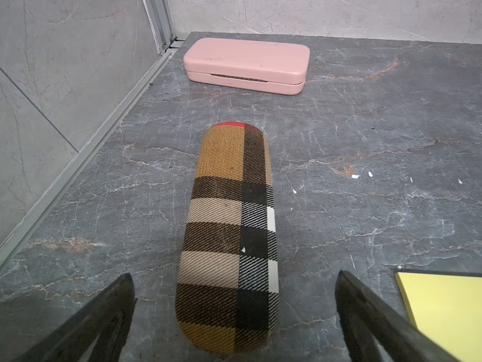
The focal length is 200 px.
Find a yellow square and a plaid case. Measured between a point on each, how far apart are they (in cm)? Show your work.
Yellow square: pixel (462, 313), depth ≈ 11.9 cm
Plaid case: pixel (228, 238), depth ≈ 12.1 cm
Gap in the image plane ≈ 14.4 cm
Depth gap = 12.1 − 11.9 = 0.2 cm
Total distance = √(gap in the image plane² + depth gap²) = √(14.4² + 0.2²) = 14.4 cm
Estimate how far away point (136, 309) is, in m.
0.134
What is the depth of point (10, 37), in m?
0.201
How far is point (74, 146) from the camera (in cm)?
28.3
